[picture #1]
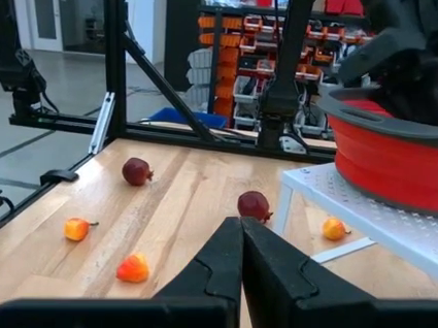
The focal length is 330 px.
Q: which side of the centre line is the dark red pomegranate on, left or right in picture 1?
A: left
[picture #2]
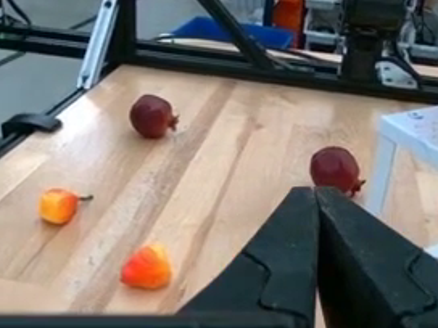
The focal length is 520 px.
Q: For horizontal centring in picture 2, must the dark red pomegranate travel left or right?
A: right
